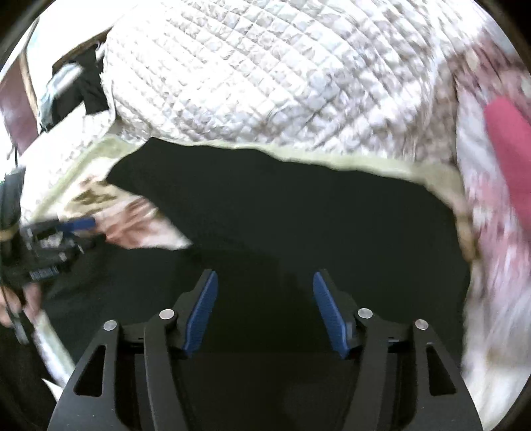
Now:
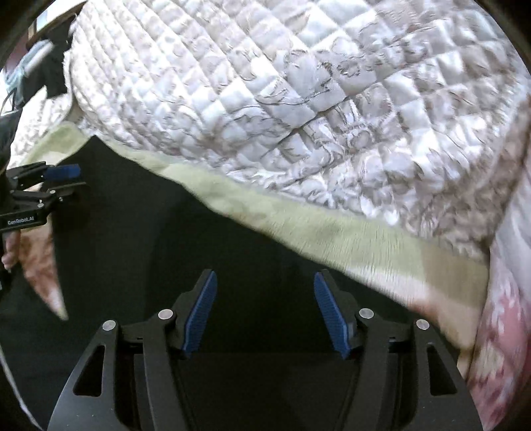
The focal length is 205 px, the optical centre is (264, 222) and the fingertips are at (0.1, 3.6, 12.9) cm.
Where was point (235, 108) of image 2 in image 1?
[281, 103]
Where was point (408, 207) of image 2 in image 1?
[391, 146]
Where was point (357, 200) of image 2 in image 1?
[359, 148]
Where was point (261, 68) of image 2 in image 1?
[293, 80]
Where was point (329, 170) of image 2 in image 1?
[339, 132]
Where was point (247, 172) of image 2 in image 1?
[287, 146]
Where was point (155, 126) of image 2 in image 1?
[215, 123]
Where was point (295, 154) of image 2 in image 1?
[317, 128]
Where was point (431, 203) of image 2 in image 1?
[405, 141]
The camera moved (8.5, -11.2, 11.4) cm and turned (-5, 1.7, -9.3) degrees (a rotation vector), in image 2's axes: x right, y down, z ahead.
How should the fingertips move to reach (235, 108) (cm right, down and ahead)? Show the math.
Same point in image 1: (281, 103)
Lens distortion: too large to triangulate
Depth by eye ≈ 18.7 cm
Right of the camera ≈ -3.0 cm
Down from the camera ≈ -11.8 cm
Offset = (right, down, depth) − fingertips = (-3.0, -11.8, 18.7) − (0.1, 3.6, 12.9) = (-3.1, -15.4, 5.8) cm
Is that point where the fingertips would close? no
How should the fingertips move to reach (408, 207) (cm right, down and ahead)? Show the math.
Same point in image 1: (391, 146)
Lens distortion: too large to triangulate
Depth by eye ≈ 19.9 cm
Right of the camera ≈ 17.1 cm
Down from the camera ≈ -1.8 cm
Offset = (right, down, depth) − fingertips = (17.1, -1.8, 19.9) − (0.1, 3.6, 12.9) = (17.0, -5.4, 7.0) cm
Is that point where the fingertips would close? no
